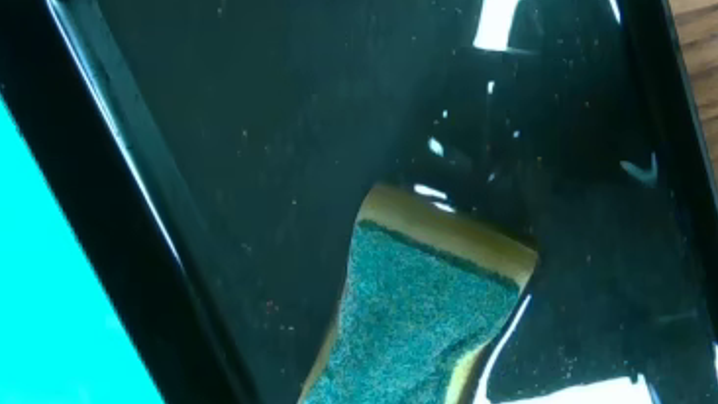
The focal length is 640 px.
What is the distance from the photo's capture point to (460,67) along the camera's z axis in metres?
0.194

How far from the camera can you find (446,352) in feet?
0.650

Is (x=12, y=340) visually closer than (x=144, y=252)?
No

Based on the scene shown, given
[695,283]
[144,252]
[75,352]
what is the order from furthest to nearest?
1. [75,352]
2. [144,252]
3. [695,283]

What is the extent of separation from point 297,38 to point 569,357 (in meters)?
0.140

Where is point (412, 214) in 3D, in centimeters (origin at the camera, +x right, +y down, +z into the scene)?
(1.7, 0.4, 19.9)

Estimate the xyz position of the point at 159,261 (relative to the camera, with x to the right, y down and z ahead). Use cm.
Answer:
(-7.4, 2.2, 23.9)

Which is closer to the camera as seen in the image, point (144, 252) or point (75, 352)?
point (144, 252)

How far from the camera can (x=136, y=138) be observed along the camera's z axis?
23.4 centimetres

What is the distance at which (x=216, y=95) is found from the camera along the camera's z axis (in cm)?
22.1

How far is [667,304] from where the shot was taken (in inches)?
7.77

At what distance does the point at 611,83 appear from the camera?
183mm

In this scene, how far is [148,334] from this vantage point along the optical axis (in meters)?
0.227

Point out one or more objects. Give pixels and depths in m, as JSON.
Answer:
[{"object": "black tray", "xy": [218, 93], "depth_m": 0.221}]

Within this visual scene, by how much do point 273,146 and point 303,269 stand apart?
4.6 cm

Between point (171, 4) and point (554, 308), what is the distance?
0.534ft

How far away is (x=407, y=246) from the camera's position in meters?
0.190

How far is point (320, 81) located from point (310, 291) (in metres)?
0.077
